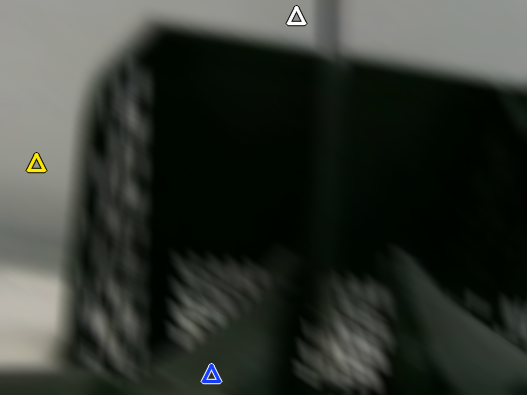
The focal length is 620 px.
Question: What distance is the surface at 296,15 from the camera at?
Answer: 46 centimetres

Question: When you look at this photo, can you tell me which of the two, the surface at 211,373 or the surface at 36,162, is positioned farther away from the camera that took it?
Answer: the surface at 36,162

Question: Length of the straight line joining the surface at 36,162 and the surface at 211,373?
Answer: 53 centimetres

